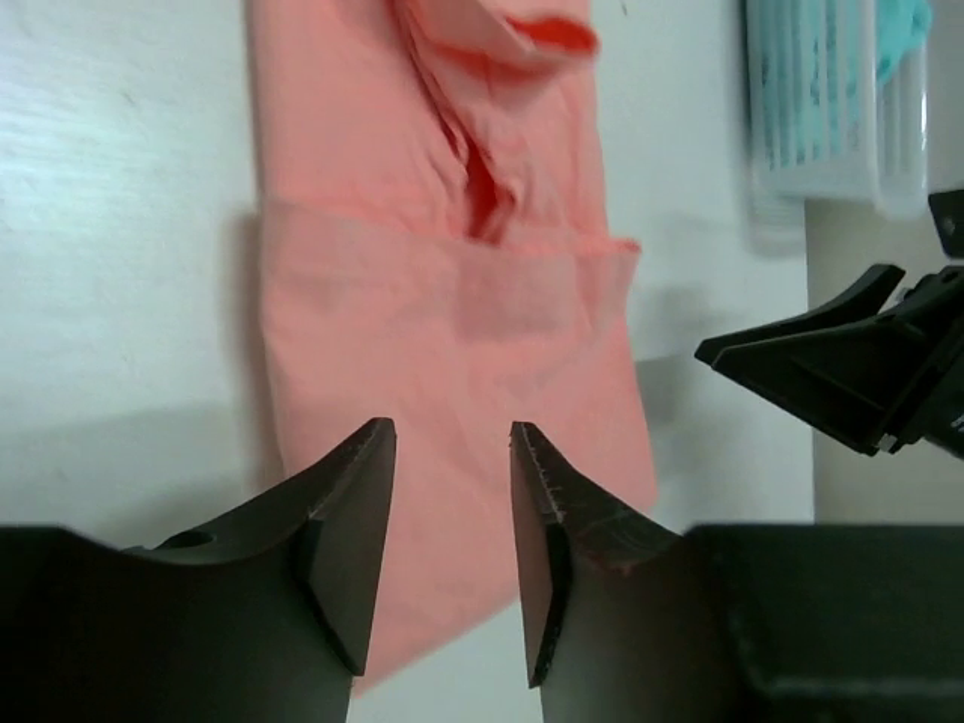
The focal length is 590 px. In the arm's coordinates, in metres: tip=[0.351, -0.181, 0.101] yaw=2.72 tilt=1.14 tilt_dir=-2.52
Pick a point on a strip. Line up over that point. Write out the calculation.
Strip: at (452, 437)
Spot straight below the gripper: (277, 417)
Error right in the image ≈ 0.088 m
Error up in the image ≈ -0.013 m
Image right, in the arm's axes = (cos(yaw), sin(yaw)) = (cos(2.72), sin(2.72)) = (-0.912, 0.409)
Image up, in the arm's axes = (-sin(yaw), cos(yaw)) = (-0.409, -0.912)
Move = error right × image right + error up × image up = 0.088 × (-0.912, 0.409) + (-0.013) × (-0.409, -0.912) = (-0.075, 0.048) m
Target = tip + move = (0.351, -0.181) + (-0.075, 0.048) = (0.276, -0.133) m
Length of the move = √((-0.075)² + 0.048²) = 0.089 m
Already lined up (within 0.02 m)? 0.089 ≥ 0.02, so no
